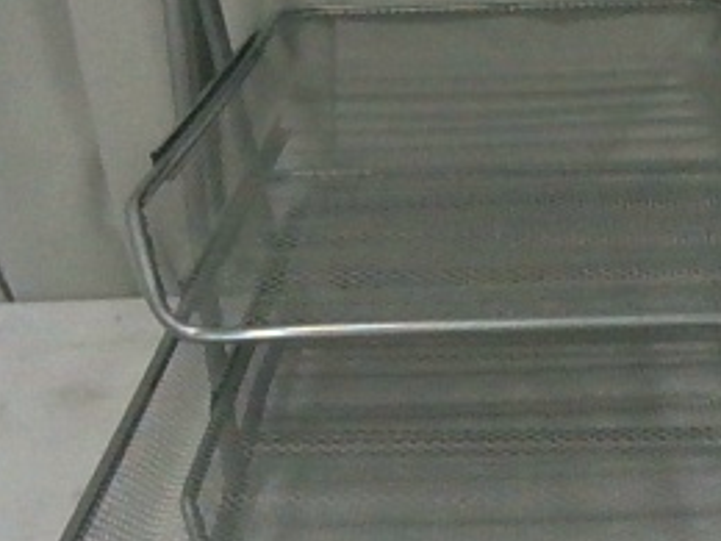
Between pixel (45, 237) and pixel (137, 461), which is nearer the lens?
Pixel (137, 461).
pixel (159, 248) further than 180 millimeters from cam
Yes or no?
Yes.
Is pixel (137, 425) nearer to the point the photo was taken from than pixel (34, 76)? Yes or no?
Yes.
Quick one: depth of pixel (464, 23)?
643 millimeters.
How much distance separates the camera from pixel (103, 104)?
665 millimeters.
